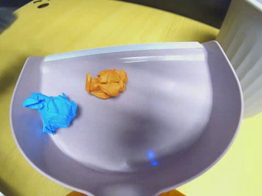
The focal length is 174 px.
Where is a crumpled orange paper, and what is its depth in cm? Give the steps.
Location: (106, 83)
Opposite edges: (85, 84), (126, 84)
Size in pixels = 126 − 85 = 41 px
True size ≈ 4.2 cm
Distance from the camera = focal length × true size ÷ size in pixels = 174 × 4.2 ÷ 41 = 17.8 cm
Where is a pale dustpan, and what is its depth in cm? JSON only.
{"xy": [150, 121], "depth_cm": 15.7}
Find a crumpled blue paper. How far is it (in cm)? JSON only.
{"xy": [52, 111], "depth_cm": 16.1}
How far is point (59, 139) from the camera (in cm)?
15.9
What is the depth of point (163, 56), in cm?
16.9
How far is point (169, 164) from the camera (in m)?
0.134
